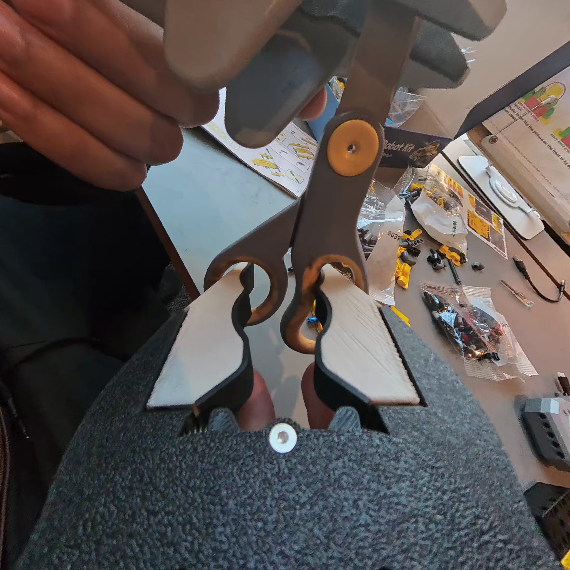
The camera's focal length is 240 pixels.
sensor-to-yellow pivot cap seen at (352, 147) distance: 8.3 cm
the instruction booklet seen at (271, 154) depth beyond the scissors seen at (327, 215): 18.9 cm
camera range to the surface at (533, 312): 36.9 cm
real distance the instruction booklet seen at (271, 154) to the surface at (561, 415): 40.6 cm
range the scissors seen at (327, 215) to the surface at (47, 357): 26.9 cm
far object the surface at (561, 415) vs the surface at (187, 39): the surface at (561, 415)
